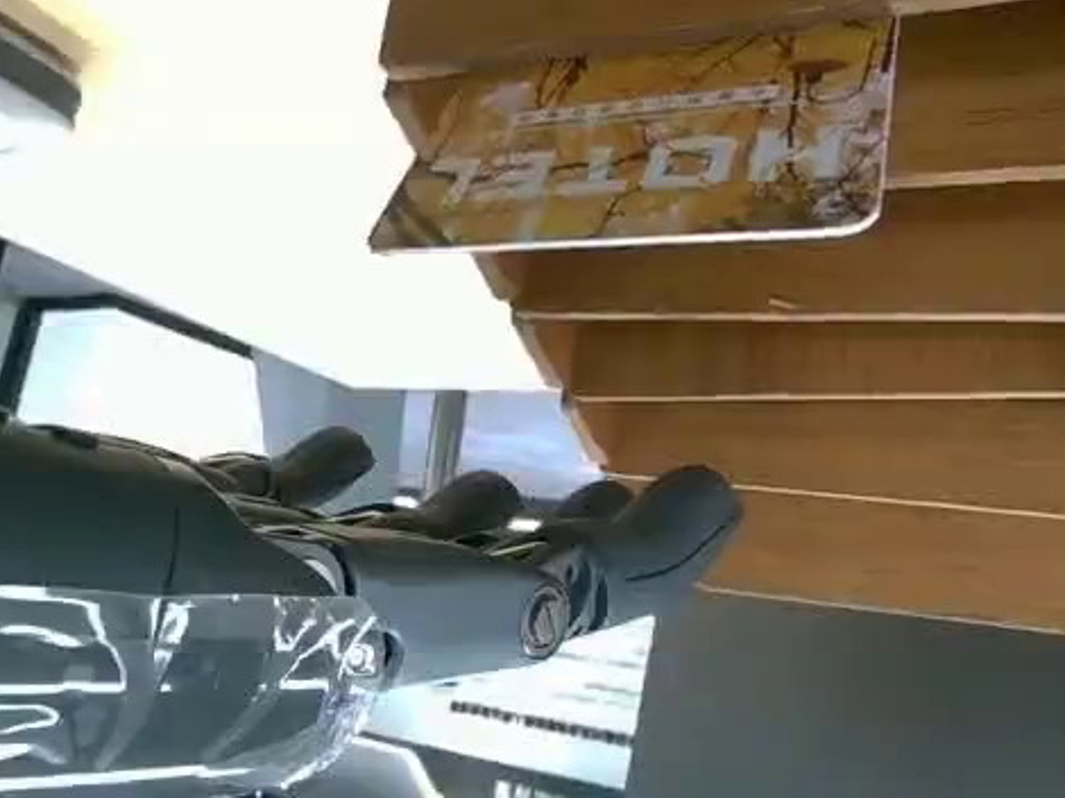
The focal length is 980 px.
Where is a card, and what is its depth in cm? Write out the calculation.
Pixel: (655, 143)
Endpoints: (418, 145), (886, 124)
Apparent size = sqrt((886 - 418)**2 + (145 - 124)**2) = 468 px
True size ~ 5.2 cm
Distance = focal length * true size / apparent size = 980 * 5.2 / 468 = 10.9 cm
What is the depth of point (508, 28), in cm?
12.2
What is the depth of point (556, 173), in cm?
10.3
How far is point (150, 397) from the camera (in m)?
3.598
